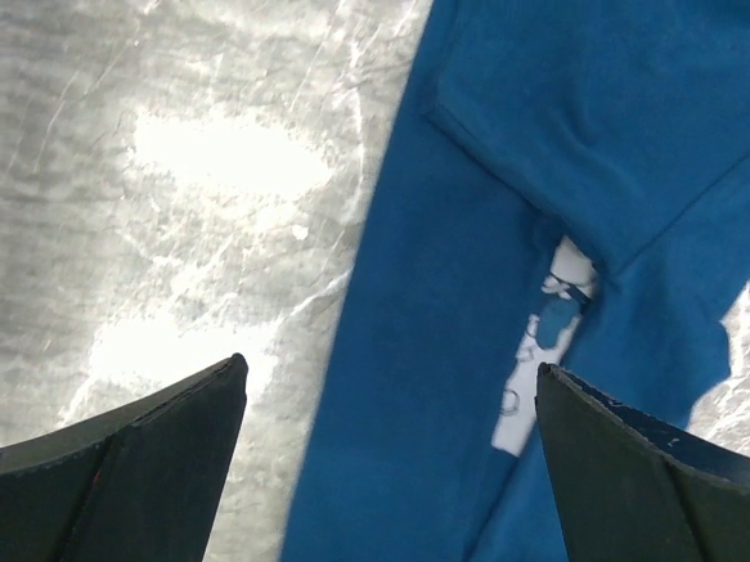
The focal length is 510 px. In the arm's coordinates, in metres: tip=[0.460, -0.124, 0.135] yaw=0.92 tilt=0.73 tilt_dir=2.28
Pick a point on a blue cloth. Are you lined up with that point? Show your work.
Blue cloth: pixel (645, 129)
Spot straight below the gripper: (360, 307)
Error right in the image ≈ 0.150 m
Error up in the image ≈ 0.093 m
Image right, in the arm's axes = (cos(yaw), sin(yaw)) = (cos(0.92), sin(0.92)) = (0.606, 0.796)
Image up, in the arm's axes = (-sin(yaw), cos(yaw)) = (-0.796, 0.606)
Move = error right × image right + error up × image up = 0.150 × (0.606, 0.796) + 0.093 × (-0.796, 0.606) = (0.017, 0.176) m
New position = tip + move = (0.460, -0.124) + (0.017, 0.176) = (0.477, 0.052) m
Length of the move = √(0.017² + 0.176²) = 0.177 m
Lined up (within 0.02 m)? 0.177 ≥ 0.02, so no
